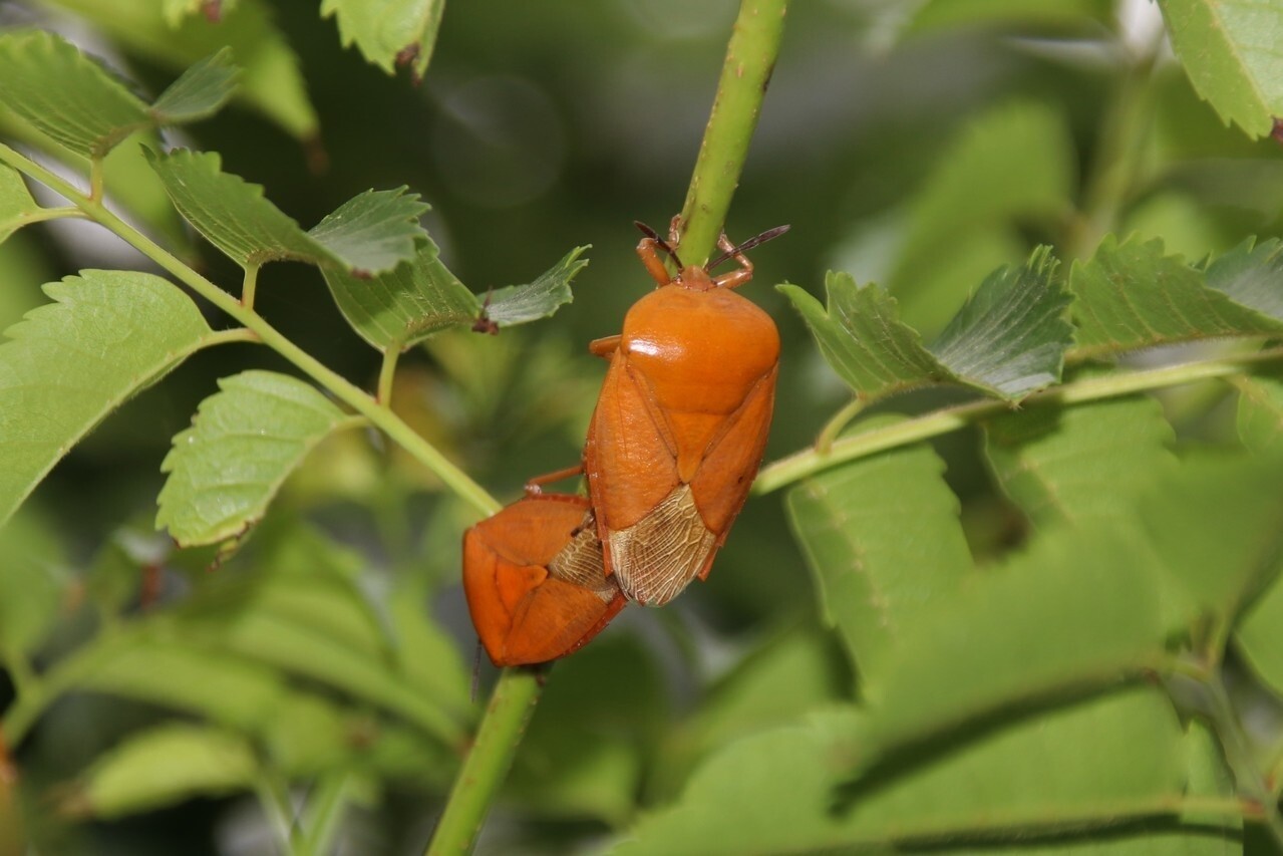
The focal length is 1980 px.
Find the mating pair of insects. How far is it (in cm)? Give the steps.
Position in the image: (637, 466)
Edges: (514, 662), (786, 227)
Apparent size = √((786 - 514)² + (662 - 227)²) = 513 px
Physical size ≈ 4.0 cm
Distance from the camera = focal length · physical size / apparent size = 1980 · 4.0 / 513 = 15.4 cm
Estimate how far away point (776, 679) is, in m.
0.185
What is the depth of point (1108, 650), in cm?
11.6
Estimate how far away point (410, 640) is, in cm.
18.1
